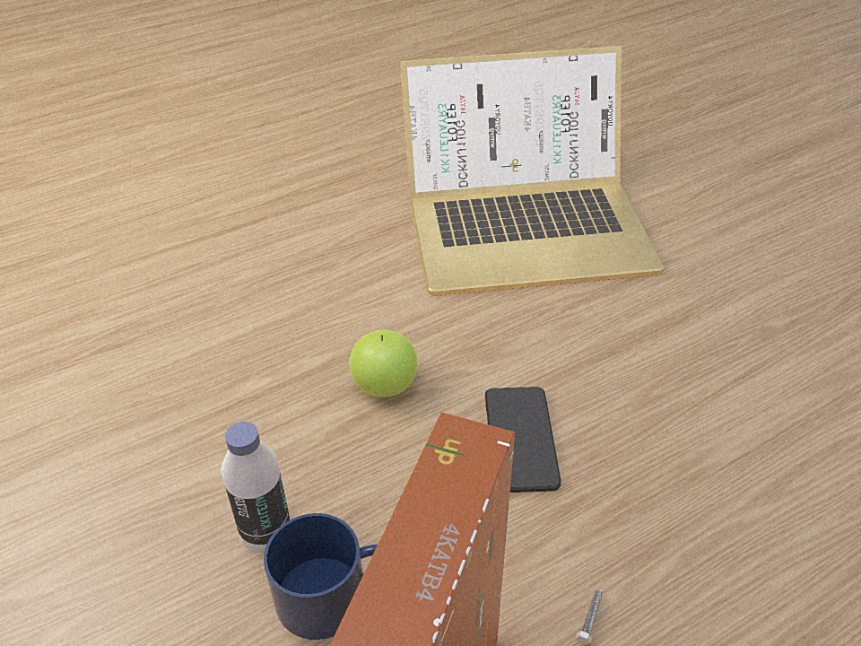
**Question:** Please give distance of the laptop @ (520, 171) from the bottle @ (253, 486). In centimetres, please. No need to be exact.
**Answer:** 71 cm

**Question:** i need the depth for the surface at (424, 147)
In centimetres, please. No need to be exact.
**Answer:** 128 cm

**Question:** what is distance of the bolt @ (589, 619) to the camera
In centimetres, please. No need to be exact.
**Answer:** 80 cm

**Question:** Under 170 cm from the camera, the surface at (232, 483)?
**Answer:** Yes

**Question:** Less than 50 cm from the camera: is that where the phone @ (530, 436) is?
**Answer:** No

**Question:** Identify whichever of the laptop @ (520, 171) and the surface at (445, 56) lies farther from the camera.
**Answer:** The surface at (445, 56)

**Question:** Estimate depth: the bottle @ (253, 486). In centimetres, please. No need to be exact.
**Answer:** 80 cm

